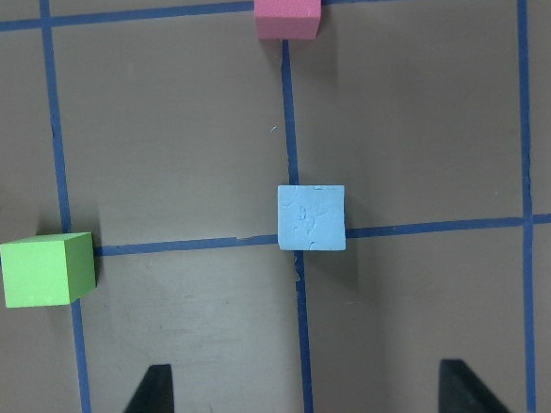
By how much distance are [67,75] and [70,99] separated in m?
0.02

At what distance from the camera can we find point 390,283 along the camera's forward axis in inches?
18.21

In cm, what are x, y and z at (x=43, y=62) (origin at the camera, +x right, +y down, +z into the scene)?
(-23.8, -14.8, 44.8)

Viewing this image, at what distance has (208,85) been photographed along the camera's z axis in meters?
0.45

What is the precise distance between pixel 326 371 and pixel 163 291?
195 millimetres

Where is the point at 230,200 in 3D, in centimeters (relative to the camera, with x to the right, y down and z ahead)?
(-4.7, -0.6, 45.7)

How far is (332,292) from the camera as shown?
46.3 centimetres

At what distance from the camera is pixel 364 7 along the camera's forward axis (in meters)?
0.45

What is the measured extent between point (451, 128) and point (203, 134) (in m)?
0.26

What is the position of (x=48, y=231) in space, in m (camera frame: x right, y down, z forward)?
(-0.240, 0.027, 0.457)

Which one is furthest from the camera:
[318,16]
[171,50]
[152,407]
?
[171,50]

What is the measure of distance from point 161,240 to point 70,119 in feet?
0.52

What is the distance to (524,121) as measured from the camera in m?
0.45

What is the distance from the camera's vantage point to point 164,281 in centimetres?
46.1

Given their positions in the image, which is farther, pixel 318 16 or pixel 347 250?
pixel 347 250

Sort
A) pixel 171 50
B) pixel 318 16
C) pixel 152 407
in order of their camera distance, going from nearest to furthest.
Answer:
1. pixel 152 407
2. pixel 318 16
3. pixel 171 50

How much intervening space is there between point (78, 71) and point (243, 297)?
0.954ft

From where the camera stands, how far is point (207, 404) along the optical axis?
1.537ft

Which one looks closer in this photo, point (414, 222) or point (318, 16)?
point (318, 16)

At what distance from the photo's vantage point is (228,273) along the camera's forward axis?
46.1 centimetres

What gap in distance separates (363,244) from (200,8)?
0.29 meters

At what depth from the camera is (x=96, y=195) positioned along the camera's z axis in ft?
1.50

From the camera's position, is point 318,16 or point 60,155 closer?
point 318,16
